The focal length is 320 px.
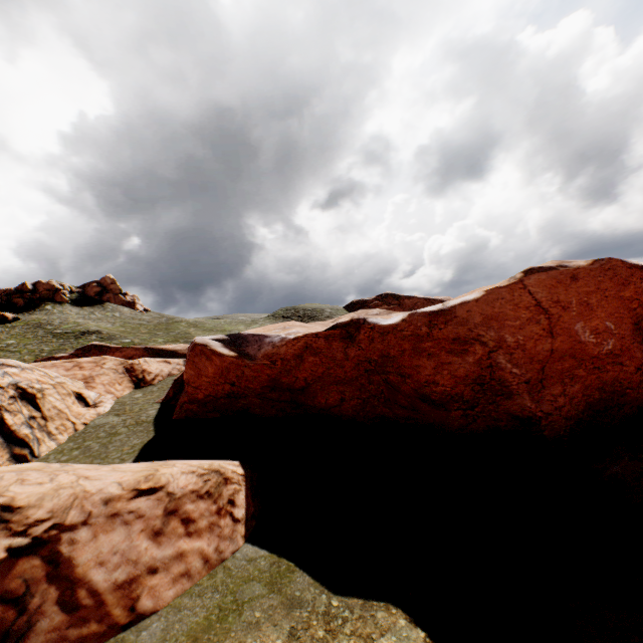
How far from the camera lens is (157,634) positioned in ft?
27.7

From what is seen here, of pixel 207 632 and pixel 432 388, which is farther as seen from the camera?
pixel 432 388

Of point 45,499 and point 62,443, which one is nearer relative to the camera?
point 45,499

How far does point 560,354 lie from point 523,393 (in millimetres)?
2530

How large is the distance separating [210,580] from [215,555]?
2.44 feet

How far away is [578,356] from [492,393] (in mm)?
4294

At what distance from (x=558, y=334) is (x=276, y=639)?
1595cm

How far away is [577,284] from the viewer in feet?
50.2

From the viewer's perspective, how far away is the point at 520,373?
594 inches

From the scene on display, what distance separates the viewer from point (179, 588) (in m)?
9.62

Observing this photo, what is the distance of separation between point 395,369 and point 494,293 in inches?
236

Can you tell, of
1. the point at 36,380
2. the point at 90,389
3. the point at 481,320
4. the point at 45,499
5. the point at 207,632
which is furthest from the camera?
the point at 90,389

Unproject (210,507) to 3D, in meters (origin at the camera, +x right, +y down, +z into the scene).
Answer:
(-4.02, 6.75, 11.65)

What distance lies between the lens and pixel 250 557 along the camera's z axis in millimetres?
10688

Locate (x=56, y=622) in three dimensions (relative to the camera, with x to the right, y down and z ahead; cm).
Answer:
(-681, 774, 827)

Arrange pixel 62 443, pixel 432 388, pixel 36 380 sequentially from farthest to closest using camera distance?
1. pixel 36 380
2. pixel 62 443
3. pixel 432 388

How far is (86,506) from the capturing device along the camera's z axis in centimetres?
1023

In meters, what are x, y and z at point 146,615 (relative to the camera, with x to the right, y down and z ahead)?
(-4.87, 8.16, 8.93)

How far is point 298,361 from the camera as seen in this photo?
60.7 ft

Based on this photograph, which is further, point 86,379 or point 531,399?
point 86,379

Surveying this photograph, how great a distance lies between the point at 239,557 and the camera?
35.2 feet

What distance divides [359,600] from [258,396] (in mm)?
13070

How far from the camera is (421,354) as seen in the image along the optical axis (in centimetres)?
1583
